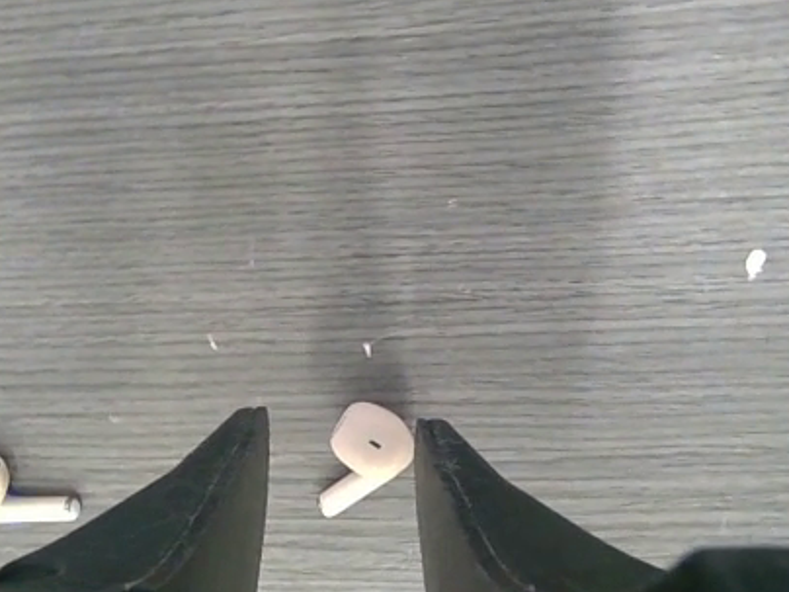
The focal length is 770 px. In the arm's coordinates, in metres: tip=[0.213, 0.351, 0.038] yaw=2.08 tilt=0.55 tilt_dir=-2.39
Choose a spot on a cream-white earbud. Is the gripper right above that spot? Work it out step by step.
Cream-white earbud: at (373, 442)
Going straight down, the gripper lands at: (354, 399)
Gap right in the image: about 0.005 m
Gap up in the image: about -0.008 m
Image right, in the arm's axes = (cos(yaw), sin(yaw)) = (cos(2.08), sin(2.08)) = (-0.487, 0.873)
Image up, in the arm's axes = (-sin(yaw), cos(yaw)) = (-0.873, -0.487)
Move = gap right * image right + gap up * image up = 0.005 * (-0.487, 0.873) + (-0.008) * (-0.873, -0.487) = (0.005, 0.008) m
New position = tip + move = (0.213, 0.351) + (0.005, 0.008) = (0.218, 0.359) m
Distance to move = sqrt(0.005^2 + 0.008^2) = 0.009 m
Lined up (within 0.02 m)? 0.009 < 0.02, so yes
